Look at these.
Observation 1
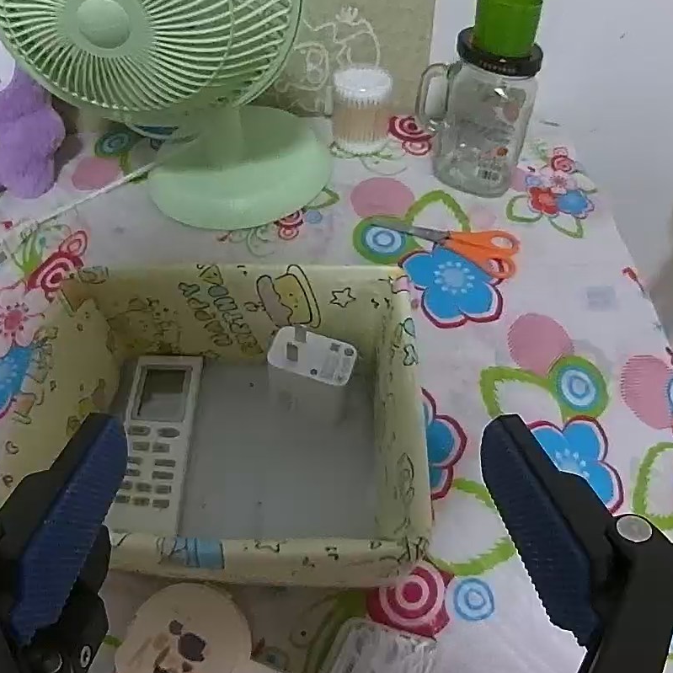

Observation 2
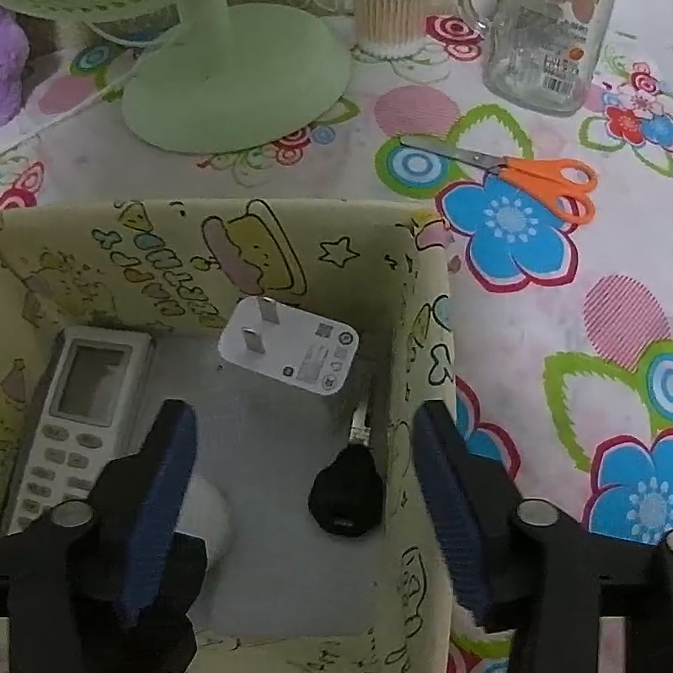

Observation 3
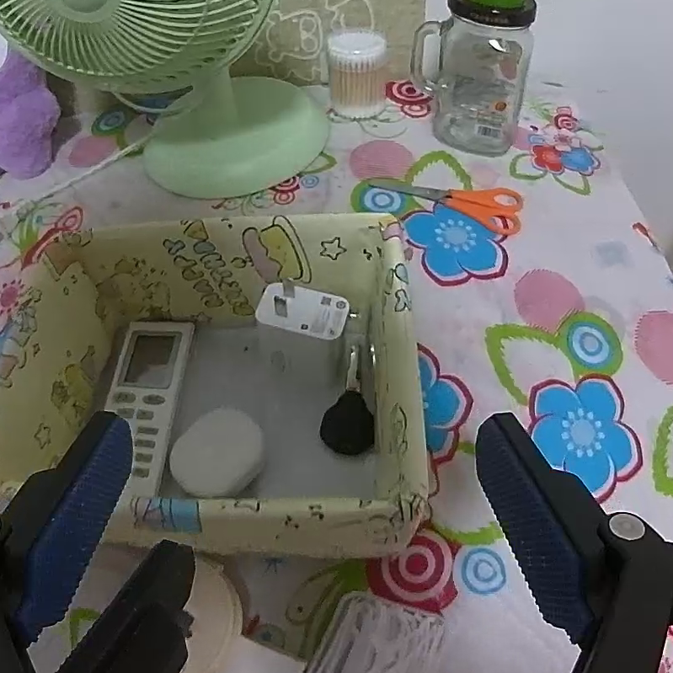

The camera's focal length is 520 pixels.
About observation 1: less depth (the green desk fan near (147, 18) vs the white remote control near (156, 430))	the green desk fan
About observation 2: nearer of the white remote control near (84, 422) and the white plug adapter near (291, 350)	the white plug adapter
